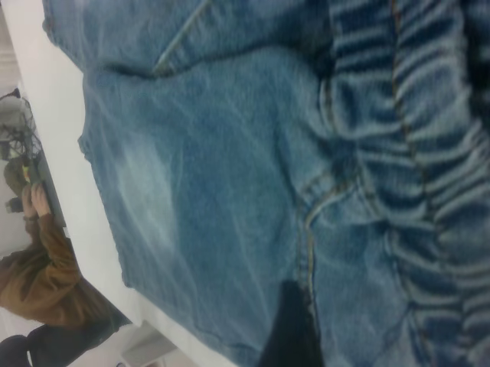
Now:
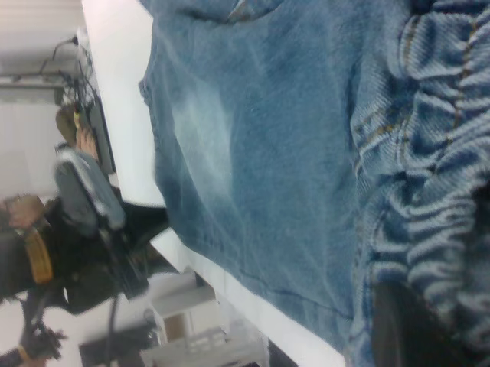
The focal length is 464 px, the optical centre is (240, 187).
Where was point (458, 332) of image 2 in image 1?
on the gripper
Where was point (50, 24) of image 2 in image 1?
out of view
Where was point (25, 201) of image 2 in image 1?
out of view
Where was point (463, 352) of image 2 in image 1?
on the gripper
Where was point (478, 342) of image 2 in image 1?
on the gripper
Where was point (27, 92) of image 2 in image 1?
out of view
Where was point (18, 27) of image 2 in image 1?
out of view
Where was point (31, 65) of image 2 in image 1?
out of view
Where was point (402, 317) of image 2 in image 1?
on the gripper
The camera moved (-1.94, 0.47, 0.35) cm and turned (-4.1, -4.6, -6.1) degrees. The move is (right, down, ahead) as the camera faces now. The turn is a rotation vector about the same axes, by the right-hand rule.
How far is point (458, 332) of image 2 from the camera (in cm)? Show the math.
In image 1: it moves with the camera, so can't triangulate
Depth by eye ≈ 11.1 cm
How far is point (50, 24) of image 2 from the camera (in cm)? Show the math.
In image 1: out of view, so can't triangulate
Depth by eye ≈ 105.0 cm
